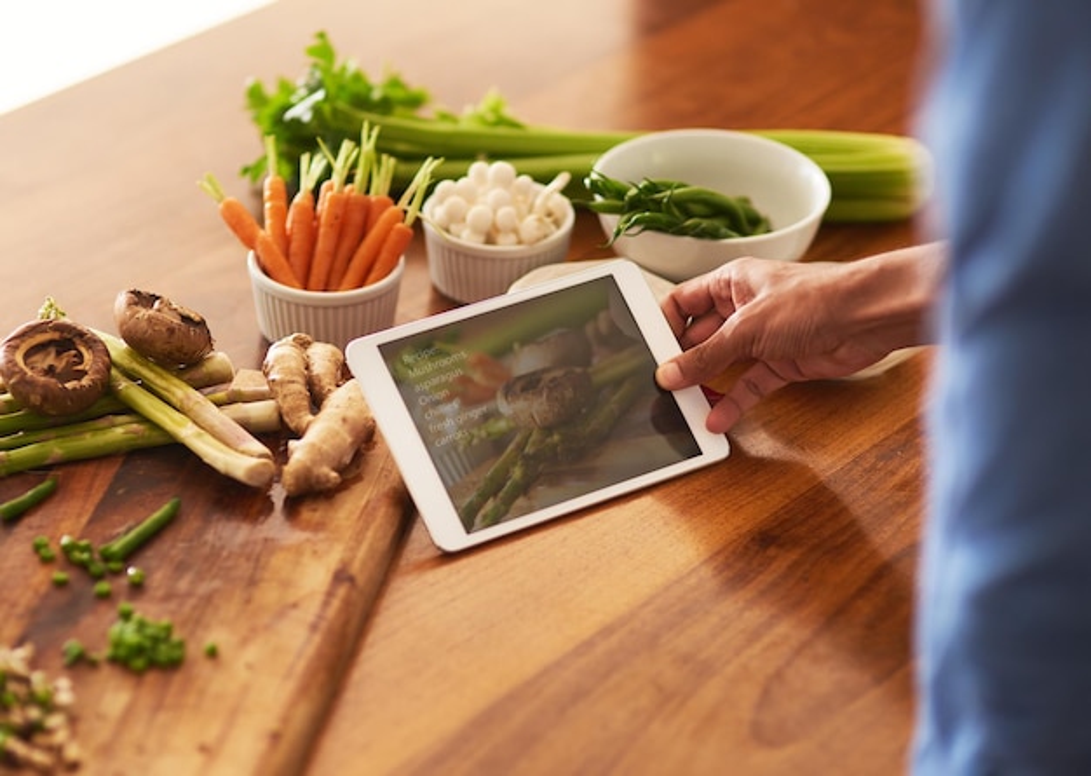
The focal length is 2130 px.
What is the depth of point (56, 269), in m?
1.465
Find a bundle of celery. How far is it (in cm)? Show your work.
Pixel: (535, 149)
Endpoints: (248, 102), (928, 180)
Size in pixels = √((928 − 248)² + (180 − 102)²) = 684 px
Actual size ≈ 50.8 cm
Depth = focal length × actual size ÷ size in pixels = 2130 × 50.8 ÷ 684 = 158.2 cm
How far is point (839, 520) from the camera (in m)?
1.300
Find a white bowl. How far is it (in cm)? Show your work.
Pixel: (729, 176)
Endpoints: (593, 168), (828, 199)
Size in pixels = √((828 − 593)² + (199 − 168)²) = 237 px
Actual size ≈ 17.2 cm
Depth = focal length × actual size ÷ size in pixels = 2130 × 17.2 ÷ 237 = 154.6 cm
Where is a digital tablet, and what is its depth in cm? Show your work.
Pixel: (534, 403)
Endpoints: (380, 428), (697, 389)
Size in pixels = √((697 − 380)² + (428 − 389)²) = 319 px
Actual size ≈ 19.8 cm
Depth = focal length × actual size ÷ size in pixels = 2130 × 19.8 ÷ 319 = 132.2 cm
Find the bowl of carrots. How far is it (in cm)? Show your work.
Pixel: (326, 241)
Endpoints: (274, 340), (375, 131)
Size in pixels = √((375 − 274)² + (340 − 131)²) = 232 px
Actual size ≈ 15.5 cm
Depth = focal length × actual size ÷ size in pixels = 2130 × 15.5 ÷ 232 = 142.3 cm
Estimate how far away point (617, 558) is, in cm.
126.1
